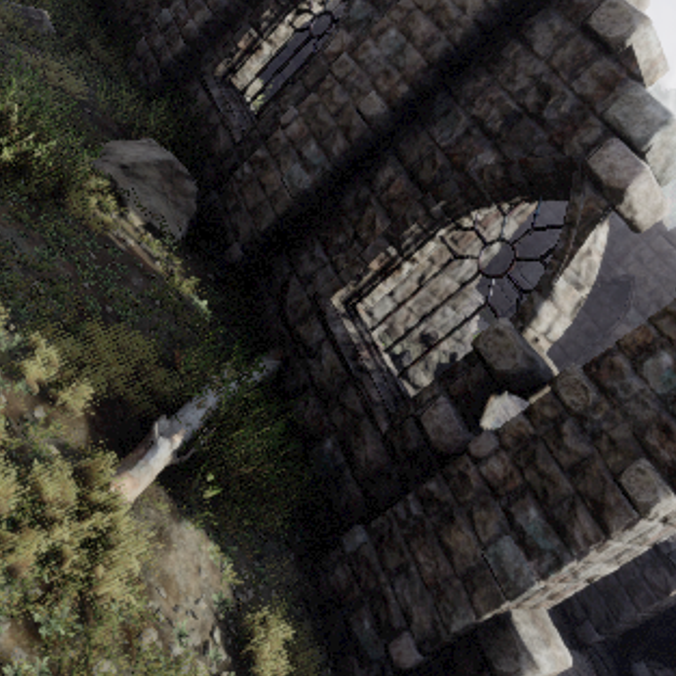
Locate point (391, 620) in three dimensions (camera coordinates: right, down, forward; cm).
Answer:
(50, 266, 657)

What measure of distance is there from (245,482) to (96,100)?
681cm

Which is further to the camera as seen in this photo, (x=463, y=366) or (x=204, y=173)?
(x=204, y=173)

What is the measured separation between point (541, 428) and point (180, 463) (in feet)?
10.5

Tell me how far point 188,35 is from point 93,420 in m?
8.16

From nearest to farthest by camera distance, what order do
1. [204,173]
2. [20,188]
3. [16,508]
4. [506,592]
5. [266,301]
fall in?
[16,508] < [506,592] < [20,188] < [266,301] < [204,173]

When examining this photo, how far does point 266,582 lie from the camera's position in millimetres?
6570

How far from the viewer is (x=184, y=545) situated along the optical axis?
5.88 m

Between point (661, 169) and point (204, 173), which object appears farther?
point (204, 173)

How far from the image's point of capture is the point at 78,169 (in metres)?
8.05

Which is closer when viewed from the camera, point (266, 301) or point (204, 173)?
point (266, 301)

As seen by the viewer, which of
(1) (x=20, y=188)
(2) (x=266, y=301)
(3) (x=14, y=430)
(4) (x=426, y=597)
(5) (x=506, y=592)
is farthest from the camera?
(2) (x=266, y=301)

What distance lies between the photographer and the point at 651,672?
10212 mm

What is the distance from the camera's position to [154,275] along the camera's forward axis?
7.89 m

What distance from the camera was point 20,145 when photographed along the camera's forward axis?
7261mm

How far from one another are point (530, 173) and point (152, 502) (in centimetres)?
504

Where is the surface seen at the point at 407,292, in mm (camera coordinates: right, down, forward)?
(1172, -788, 11845)

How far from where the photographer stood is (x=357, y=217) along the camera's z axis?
8608mm

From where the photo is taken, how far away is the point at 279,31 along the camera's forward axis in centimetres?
1128

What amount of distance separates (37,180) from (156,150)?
2475mm

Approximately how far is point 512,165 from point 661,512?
12.6 ft

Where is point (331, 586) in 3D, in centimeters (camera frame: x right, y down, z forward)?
(-7, 251, 706)

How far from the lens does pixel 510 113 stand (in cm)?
768
